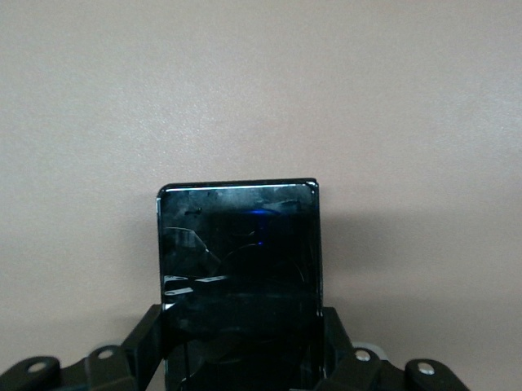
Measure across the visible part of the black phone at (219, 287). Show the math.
Real size ≈ 6.8 cm
Endpoints: (162, 290), (321, 283)
Size in the image = √((321 − 162)² + (290 − 283)²) = 159 px
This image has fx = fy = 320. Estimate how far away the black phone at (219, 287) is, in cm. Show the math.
Depth = focal length × real size ÷ size in the image = 320 × 6.8 ÷ 159 = 13.7 cm
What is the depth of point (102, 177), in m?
0.161
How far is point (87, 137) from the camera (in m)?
0.159
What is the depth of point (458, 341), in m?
0.178
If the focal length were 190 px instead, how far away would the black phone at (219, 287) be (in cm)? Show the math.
Depth = focal length × real size ÷ size in the image = 190 × 6.8 ÷ 159 = 8.1 cm
